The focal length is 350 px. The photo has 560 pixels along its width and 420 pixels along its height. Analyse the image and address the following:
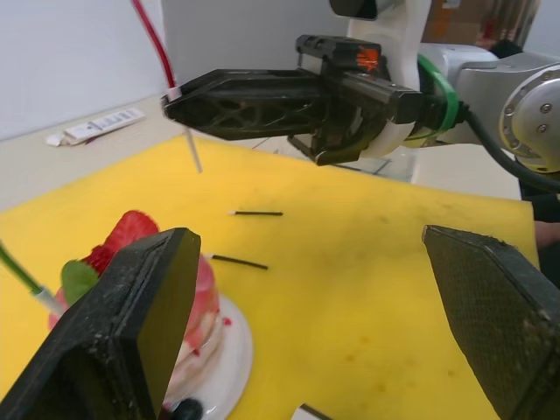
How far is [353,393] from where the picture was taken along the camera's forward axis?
7.77 inches

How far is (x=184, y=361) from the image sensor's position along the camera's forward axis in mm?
174

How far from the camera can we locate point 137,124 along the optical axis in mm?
653

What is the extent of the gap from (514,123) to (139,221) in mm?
218

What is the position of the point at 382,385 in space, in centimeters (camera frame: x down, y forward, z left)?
(10.4, 20.1, -6.3)

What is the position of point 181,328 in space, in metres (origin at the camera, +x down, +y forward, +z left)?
(0.028, 0.083, 0.023)

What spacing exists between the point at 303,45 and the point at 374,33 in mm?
35

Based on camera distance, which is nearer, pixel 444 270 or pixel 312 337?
pixel 444 270

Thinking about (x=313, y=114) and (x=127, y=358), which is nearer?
(x=127, y=358)

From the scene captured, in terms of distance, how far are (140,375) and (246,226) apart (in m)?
0.281

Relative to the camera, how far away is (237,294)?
10.28 inches

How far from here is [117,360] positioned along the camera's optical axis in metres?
0.057

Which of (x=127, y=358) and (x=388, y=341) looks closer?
(x=127, y=358)

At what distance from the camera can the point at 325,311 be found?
248 mm

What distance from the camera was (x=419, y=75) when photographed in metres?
0.177

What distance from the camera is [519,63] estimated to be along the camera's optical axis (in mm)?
194

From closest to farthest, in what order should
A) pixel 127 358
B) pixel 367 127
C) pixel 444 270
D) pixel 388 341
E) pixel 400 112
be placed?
pixel 127 358 < pixel 444 270 < pixel 400 112 < pixel 367 127 < pixel 388 341

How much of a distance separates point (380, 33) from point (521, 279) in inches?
5.36

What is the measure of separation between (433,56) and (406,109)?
0.087m

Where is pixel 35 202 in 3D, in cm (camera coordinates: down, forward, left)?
(-0.8, 38.5, 26.9)

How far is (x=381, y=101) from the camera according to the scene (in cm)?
13.1

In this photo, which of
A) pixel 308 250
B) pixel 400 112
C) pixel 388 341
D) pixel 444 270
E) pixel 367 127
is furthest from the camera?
pixel 308 250

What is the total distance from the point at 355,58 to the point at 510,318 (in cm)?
12.5
